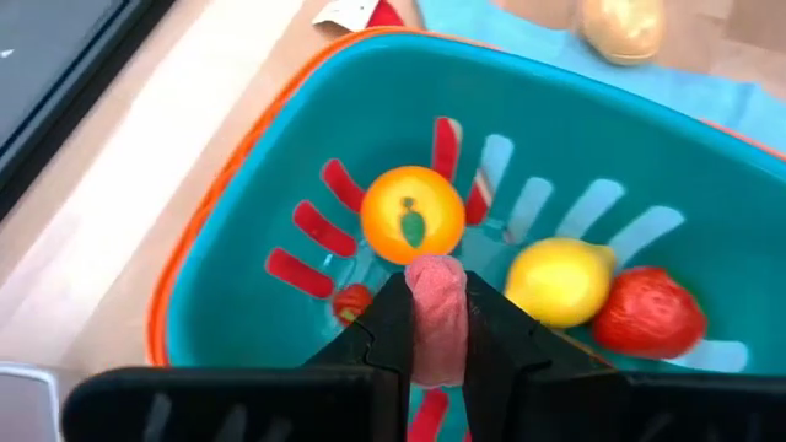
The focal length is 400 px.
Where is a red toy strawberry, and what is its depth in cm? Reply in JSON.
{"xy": [649, 311], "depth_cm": 17.6}
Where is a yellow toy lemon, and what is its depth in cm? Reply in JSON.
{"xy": [559, 281], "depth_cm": 18.3}
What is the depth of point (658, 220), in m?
0.18
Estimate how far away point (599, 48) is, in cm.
25.6
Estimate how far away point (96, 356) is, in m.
0.23
